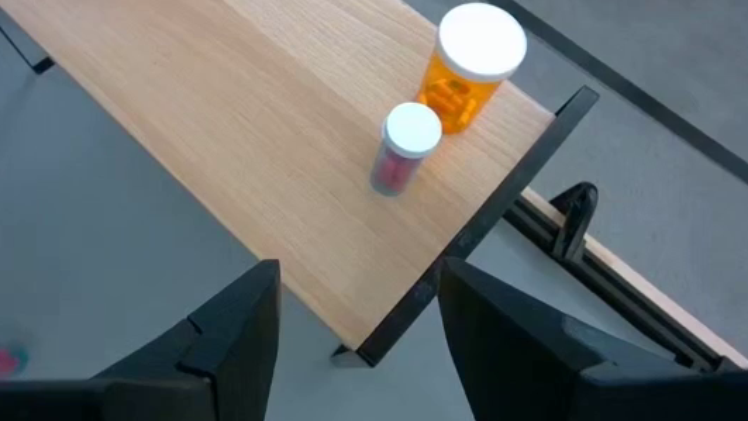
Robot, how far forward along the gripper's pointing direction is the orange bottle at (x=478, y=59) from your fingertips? 13.7cm
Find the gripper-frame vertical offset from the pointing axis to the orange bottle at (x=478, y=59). 4.5cm up
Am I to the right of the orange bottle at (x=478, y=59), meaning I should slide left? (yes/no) no
